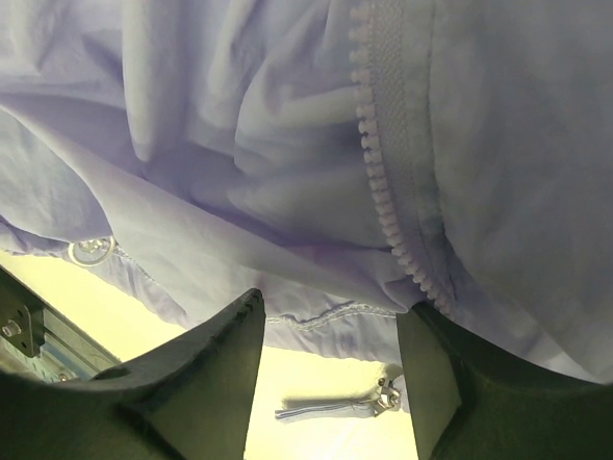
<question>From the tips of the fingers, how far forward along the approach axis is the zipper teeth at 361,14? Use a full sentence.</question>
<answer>The along-axis distance from the fingertips to the zipper teeth at 361,14 works out to 2.4 cm.</answer>
